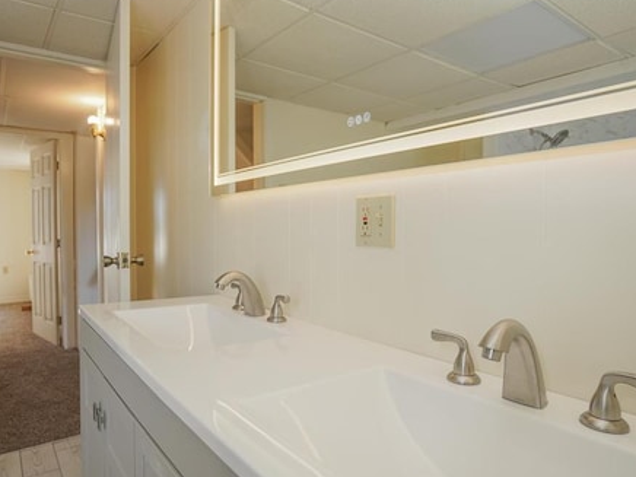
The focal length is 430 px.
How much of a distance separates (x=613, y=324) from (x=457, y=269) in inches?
9.4

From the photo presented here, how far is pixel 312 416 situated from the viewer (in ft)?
2.09

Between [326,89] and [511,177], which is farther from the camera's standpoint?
[326,89]

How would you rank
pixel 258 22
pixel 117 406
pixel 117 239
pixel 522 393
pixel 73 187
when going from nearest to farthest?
pixel 522 393 < pixel 117 406 < pixel 258 22 < pixel 117 239 < pixel 73 187

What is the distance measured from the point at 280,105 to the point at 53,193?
347 cm

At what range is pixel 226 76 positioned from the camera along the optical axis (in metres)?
1.47

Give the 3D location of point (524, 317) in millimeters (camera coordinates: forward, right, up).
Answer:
(673, 320, -123)

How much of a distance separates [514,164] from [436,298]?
10.6 inches

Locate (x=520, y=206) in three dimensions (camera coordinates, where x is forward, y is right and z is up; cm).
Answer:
(68, 32, 5)

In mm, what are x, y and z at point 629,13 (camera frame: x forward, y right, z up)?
(579, 409, 295)

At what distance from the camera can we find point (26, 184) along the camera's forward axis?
6.18 meters

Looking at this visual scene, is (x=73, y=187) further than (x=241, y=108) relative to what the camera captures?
Yes

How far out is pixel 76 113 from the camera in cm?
316

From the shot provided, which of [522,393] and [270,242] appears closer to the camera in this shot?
[522,393]

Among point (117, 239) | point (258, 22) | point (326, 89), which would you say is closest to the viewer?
point (326, 89)

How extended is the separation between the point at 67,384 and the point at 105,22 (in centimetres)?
236

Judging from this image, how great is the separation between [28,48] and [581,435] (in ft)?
8.24

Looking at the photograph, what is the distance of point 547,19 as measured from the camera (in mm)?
665

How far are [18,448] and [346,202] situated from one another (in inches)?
87.0

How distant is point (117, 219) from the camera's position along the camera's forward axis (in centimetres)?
159

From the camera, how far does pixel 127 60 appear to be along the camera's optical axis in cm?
158

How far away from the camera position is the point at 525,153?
664mm

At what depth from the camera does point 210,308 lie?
1338mm
